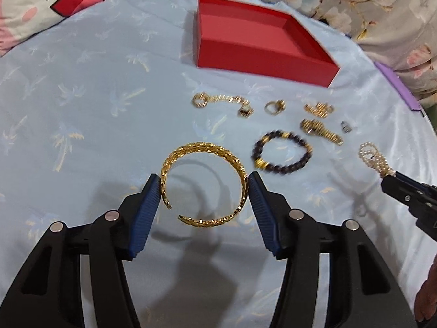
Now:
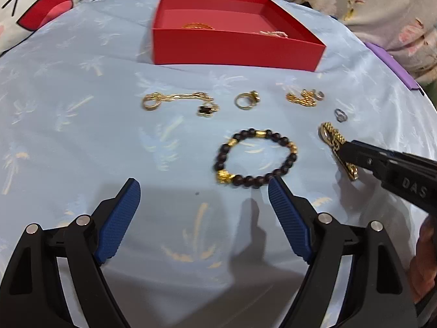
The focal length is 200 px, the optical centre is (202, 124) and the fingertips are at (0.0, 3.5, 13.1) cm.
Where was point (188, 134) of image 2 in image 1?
[232, 130]
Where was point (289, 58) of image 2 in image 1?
[308, 74]
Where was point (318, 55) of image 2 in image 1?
[332, 74]
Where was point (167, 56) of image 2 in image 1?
[209, 61]
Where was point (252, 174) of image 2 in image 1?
[280, 164]
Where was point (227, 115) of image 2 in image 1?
[260, 118]
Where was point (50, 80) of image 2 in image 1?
[95, 68]
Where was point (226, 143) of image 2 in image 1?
[260, 140]
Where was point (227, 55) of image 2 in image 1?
[259, 67]
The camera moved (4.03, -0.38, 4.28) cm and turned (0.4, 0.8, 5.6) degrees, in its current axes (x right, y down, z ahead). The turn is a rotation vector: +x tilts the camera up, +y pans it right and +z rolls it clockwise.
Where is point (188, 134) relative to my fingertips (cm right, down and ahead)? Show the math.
In image 1: (232, 130)
Lens distortion: small
Corrected for the turn = (232, 130) rotated by (-0.4, -0.8, -5.6) degrees = (230, 129)
Disparity in x = 230 - 188 = 42 px
Pixels from centre = 230 - 202 = 28 px
Depth = (focal length × move right - pixels from centre × move ahead) / disparity = (200 × 4.03 - 28 × 4.28) / 42 = (806 - 119.84) / 42 = 686.16 / 42 = 16.3 cm
Right of the camera = (x - centre x) × depth / focal length = (188 - 202) × 16.3 / 200 = -1.1 cm
Down from the camera = (y - centre y) × depth / focal length = (134 - 124) × 16.3 / 200 = 0.8 cm
Offset = (right, down, depth) - fingertips = (-1.1, 0.8, 16.3) - (0.0, 3.5, 13.1) = (-1.1, -2.7, 3.2) cm
Would closing now pinch that exact spot? no
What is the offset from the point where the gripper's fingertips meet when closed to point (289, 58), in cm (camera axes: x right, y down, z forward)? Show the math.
In image 1: (308, 74)
Lens distortion: too large to triangulate
Depth by eye ≈ 24.6 cm
Right of the camera ≈ 12.0 cm
Down from the camera ≈ -9.1 cm
Offset = (right, down, depth) - fingertips = (12.0, -9.1, 24.6) - (0.0, 3.5, 13.1) = (12.0, -12.6, 11.5) cm
Would closing now pinch that exact spot? no
